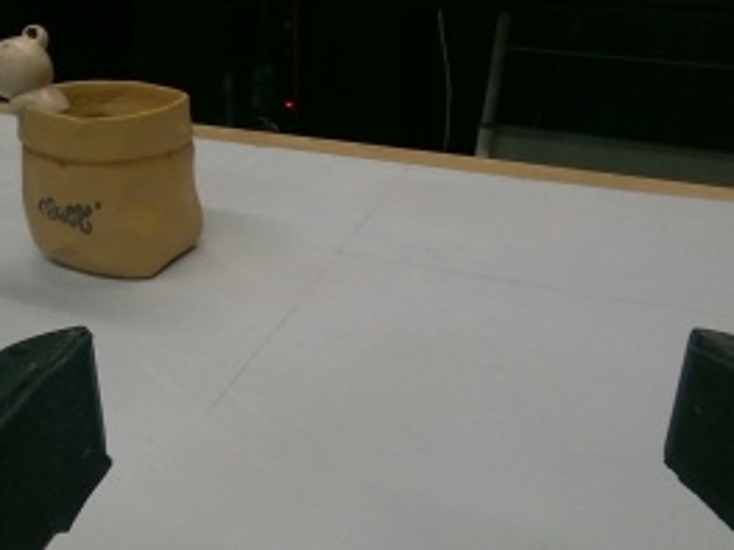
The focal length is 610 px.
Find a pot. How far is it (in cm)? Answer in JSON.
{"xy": [110, 180], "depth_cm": 26.3}
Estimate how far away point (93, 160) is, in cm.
25.8
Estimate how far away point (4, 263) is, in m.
0.306
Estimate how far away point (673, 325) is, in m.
0.265
